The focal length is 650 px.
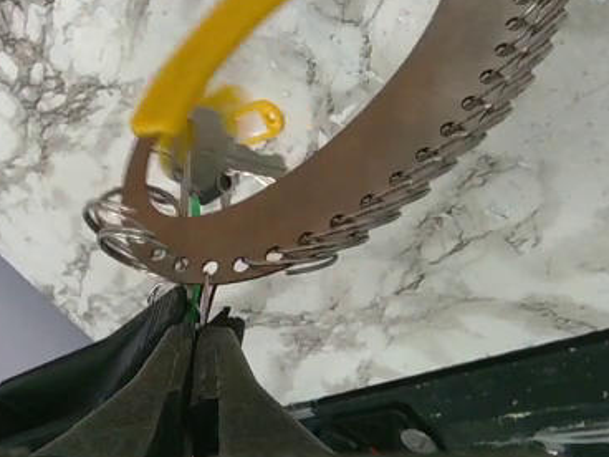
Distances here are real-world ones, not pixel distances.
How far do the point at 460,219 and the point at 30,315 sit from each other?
1.796 ft

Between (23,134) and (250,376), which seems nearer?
(250,376)

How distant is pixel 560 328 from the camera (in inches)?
14.68

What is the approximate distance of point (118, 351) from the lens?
0.536ft

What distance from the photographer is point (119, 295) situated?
606 millimetres

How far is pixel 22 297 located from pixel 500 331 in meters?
0.546

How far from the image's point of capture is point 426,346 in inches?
17.24

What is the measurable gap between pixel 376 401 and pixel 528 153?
0.264 meters

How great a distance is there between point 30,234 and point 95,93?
9.63 inches

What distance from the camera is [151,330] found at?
0.492ft

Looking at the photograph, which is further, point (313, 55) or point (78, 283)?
point (78, 283)

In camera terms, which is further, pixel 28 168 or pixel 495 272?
pixel 28 168

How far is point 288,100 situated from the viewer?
357mm

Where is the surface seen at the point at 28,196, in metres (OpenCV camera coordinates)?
(-0.248, -0.030, 0.566)

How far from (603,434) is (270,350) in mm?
246

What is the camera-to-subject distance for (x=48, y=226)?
1.925ft

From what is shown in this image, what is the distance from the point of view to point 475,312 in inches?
15.55

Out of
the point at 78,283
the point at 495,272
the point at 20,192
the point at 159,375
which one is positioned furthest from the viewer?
the point at 78,283

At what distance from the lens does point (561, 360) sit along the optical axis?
38.8cm

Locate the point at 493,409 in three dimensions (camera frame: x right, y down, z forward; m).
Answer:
(0.127, 0.122, 0.448)

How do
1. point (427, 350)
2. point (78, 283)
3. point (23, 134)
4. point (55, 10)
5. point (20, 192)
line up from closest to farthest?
point (55, 10), point (427, 350), point (23, 134), point (20, 192), point (78, 283)

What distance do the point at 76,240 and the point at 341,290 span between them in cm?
27.2

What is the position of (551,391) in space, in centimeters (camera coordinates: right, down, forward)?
(14.9, 9.9, 40.8)
